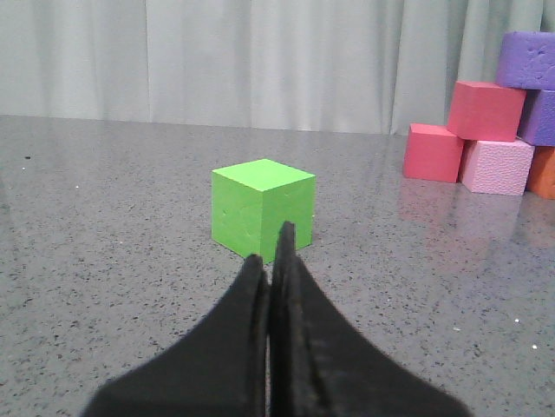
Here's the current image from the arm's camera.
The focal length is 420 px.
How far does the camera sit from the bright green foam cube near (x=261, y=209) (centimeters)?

Around 30.6 cm

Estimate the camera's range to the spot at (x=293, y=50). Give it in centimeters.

Around 75.0 cm

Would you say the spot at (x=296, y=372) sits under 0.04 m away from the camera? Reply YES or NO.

NO

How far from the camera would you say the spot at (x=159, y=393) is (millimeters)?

Around 56 mm

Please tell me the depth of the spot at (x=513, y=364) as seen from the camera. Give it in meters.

Around 0.238 m

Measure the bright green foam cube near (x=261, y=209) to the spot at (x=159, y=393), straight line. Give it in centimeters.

Around 25.0 cm

